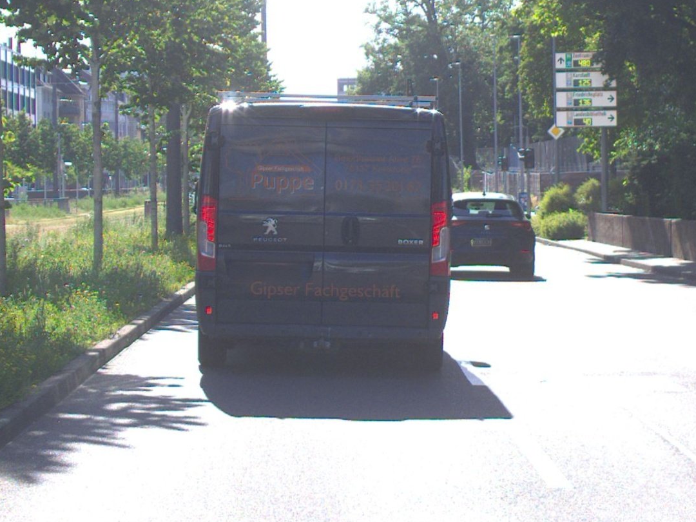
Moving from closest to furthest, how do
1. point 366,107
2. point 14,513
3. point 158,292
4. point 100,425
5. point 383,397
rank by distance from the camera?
point 14,513
point 100,425
point 383,397
point 366,107
point 158,292

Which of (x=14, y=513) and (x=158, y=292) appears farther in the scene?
(x=158, y=292)

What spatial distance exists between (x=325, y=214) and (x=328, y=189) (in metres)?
0.19

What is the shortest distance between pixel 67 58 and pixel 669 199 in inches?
1090

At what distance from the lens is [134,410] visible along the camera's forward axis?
14.7 metres

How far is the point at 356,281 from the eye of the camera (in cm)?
1683

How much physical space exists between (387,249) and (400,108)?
107cm

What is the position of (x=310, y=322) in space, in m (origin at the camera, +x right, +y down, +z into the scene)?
(-0.28, 0.47, 16.88)

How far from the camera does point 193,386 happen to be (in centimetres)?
1650

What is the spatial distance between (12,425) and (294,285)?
14.7 ft

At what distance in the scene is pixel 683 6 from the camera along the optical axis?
45.6 m

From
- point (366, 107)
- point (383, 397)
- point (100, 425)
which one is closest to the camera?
point (100, 425)

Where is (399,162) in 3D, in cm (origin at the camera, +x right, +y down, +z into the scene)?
(40, -74, 1683)

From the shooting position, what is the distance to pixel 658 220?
50.9 metres

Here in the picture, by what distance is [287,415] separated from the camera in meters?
14.5

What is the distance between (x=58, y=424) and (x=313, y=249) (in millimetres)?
3653

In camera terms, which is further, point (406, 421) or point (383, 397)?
point (383, 397)

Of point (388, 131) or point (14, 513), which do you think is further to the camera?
point (388, 131)

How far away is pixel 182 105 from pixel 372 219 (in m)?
25.9

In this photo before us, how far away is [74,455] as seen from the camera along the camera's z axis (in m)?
12.3

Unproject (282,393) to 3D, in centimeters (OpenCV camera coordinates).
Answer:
(-47, 96, 1610)

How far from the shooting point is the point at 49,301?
21826 millimetres

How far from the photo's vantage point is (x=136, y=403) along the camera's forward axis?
1523 centimetres
